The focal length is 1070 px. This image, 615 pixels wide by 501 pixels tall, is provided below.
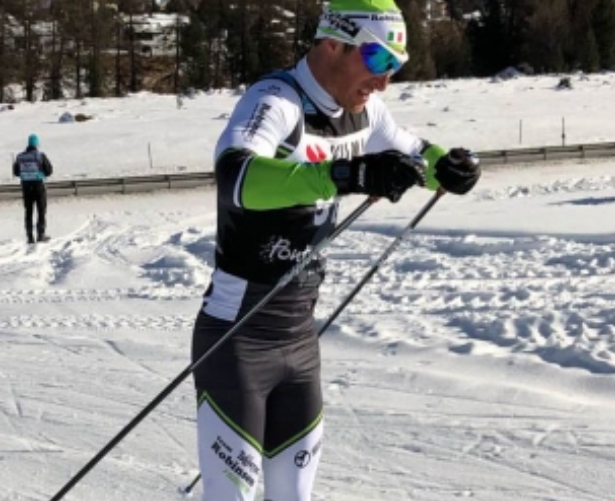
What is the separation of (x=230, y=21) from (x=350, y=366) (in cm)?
5005

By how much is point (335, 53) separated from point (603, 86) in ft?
136

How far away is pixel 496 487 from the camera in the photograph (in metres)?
6.19

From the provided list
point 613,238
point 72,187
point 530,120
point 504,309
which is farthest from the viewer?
point 530,120

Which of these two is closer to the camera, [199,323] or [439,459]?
[199,323]

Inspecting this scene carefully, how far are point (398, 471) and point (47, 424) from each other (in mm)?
2733

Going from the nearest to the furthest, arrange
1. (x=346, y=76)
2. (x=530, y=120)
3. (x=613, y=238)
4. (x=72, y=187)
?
(x=346, y=76)
(x=613, y=238)
(x=72, y=187)
(x=530, y=120)

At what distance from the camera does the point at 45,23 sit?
55.6 meters

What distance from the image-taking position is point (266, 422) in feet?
12.7

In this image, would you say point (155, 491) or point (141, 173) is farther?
point (141, 173)

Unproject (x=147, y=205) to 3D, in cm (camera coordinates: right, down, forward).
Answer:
(-341, -95, 2264)

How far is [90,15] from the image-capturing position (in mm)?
54767

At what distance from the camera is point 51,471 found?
6.69m

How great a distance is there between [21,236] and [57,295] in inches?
257

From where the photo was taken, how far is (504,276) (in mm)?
12301

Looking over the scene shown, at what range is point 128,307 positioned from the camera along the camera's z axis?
1183 cm

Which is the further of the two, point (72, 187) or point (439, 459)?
point (72, 187)

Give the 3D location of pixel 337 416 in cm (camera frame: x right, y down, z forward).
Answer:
(22, 121, 774)

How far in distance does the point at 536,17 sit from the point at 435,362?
53102mm

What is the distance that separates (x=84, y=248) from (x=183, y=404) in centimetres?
903

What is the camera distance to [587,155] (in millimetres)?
27897

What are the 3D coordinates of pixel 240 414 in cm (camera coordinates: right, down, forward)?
(-23, 57, 367)

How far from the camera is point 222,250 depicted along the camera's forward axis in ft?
12.3
